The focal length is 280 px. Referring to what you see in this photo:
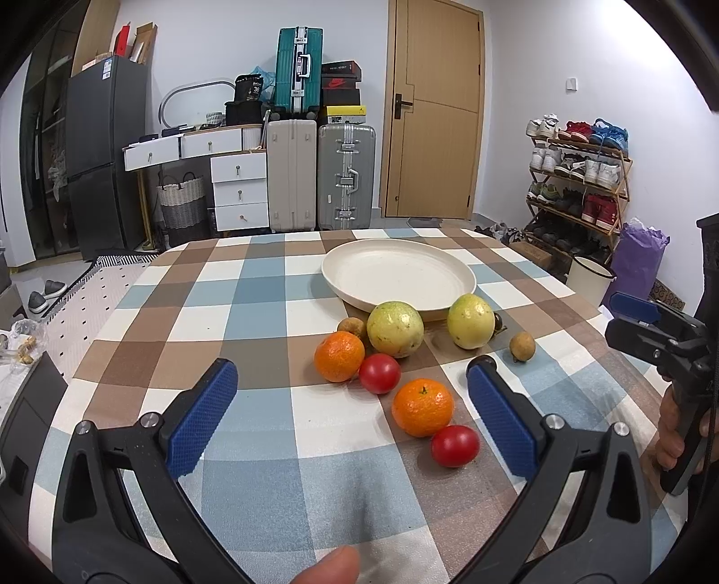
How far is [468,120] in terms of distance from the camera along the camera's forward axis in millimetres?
2360

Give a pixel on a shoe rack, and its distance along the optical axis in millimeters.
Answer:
(579, 180), 1197 millimeters

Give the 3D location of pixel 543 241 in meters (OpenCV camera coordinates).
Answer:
(1.367, -0.290, 1.609)

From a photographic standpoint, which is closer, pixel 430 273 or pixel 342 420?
pixel 342 420

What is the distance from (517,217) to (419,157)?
1.13 m

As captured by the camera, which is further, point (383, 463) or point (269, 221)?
point (269, 221)

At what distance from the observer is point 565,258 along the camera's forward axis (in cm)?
145.9

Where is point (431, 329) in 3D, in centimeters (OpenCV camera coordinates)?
(10.0, 5.9, 33.4)

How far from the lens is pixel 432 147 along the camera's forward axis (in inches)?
96.62

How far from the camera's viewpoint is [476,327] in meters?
0.27

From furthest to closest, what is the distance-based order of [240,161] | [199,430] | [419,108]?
[419,108] > [240,161] > [199,430]

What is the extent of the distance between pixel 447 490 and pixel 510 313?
0.29 metres

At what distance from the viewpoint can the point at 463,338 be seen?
0.28 m

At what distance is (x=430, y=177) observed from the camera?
2.61m

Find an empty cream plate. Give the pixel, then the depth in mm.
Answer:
[397,276], 445 mm

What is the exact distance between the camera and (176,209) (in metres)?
1.77

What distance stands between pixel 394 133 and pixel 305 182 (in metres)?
1.08

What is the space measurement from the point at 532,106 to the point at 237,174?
2612 millimetres

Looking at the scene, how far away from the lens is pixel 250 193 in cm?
190.7
